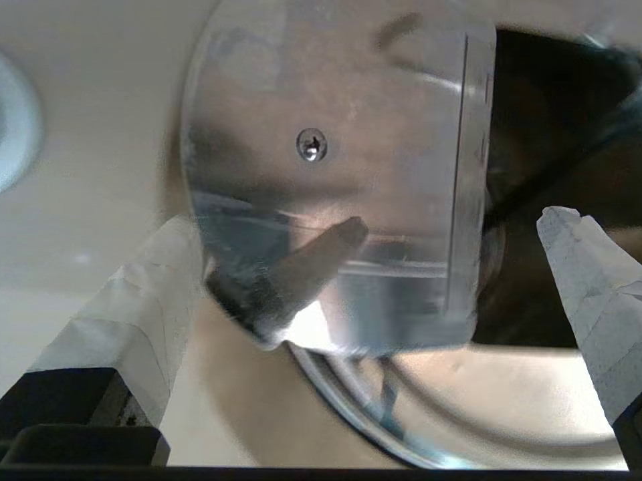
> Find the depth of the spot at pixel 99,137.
16.7 centimeters
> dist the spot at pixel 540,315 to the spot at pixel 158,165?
17.2 centimeters
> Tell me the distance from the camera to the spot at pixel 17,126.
16.3 centimeters
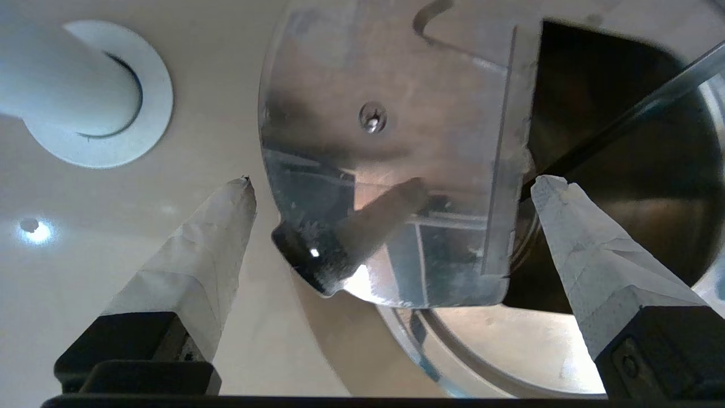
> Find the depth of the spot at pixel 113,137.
15.4 centimeters
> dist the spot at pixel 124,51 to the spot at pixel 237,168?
6.8 centimeters
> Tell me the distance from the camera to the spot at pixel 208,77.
16.1 centimeters
